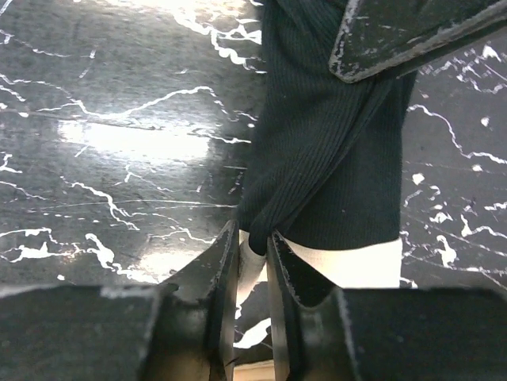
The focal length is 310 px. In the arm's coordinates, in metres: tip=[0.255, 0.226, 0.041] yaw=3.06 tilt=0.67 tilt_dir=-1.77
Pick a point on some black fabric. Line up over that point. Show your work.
Black fabric: at (331, 121)
Spot straight below the gripper: (252, 234)
Error right in the picture ≈ 0.031 m
Error up in the picture ≈ 0.052 m
Picture right, in the arm's axes = (cos(yaw), sin(yaw)) = (cos(3.06), sin(3.06)) = (-0.997, 0.082)
Picture up, in the arm's axes = (-sin(yaw), cos(yaw)) = (-0.082, -0.997)
Move = error right × picture right + error up × picture up = 0.031 × (-0.997, 0.082) + 0.052 × (-0.082, -0.997) = (-0.035, -0.049) m
Target = tip + move = (0.255, 0.226) + (-0.035, -0.049) = (0.220, 0.177) m
Length of the move = √((-0.035)² + (-0.049)²) = 0.060 m
Already lined up (within 0.02 m)? 0.060 ≥ 0.02, so no
